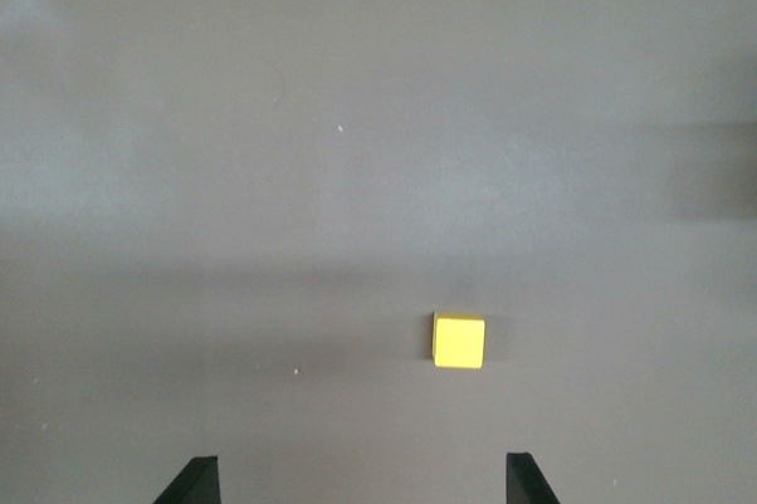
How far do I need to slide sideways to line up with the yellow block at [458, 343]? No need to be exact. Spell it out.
right three inches
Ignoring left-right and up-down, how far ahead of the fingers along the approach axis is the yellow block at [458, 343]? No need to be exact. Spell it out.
thirteen inches
